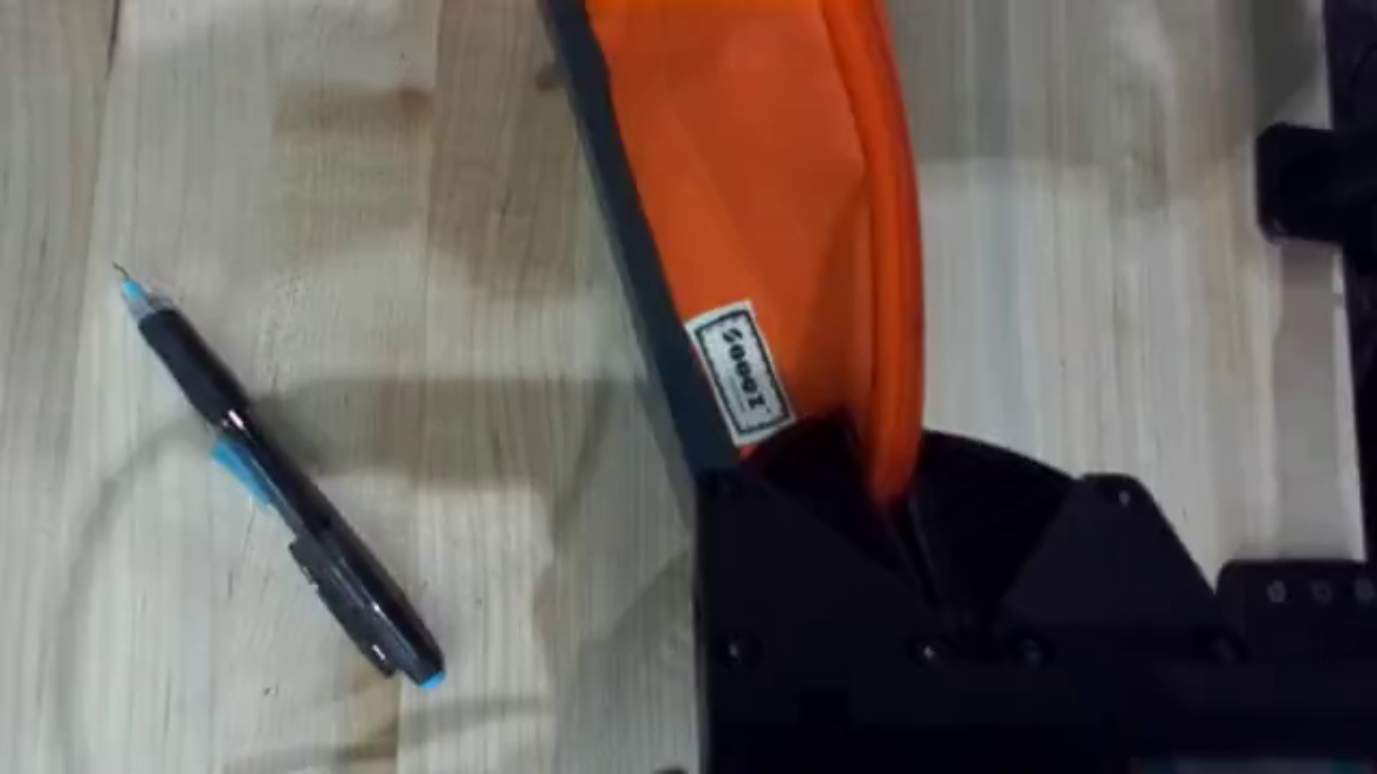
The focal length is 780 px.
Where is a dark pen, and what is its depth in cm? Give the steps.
Pixel: (356, 588)
Edge pixels: (121, 281), (430, 686)
Size in pixels = √((430 - 121)² + (686 - 281)²) = 509 px
Real size ≈ 14.6 cm
Depth = focal length · real size / size in pixels = 780 · 14.6 / 509 = 22.4 cm
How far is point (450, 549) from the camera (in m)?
0.235
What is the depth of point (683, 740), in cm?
24.3
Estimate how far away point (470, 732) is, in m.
0.230
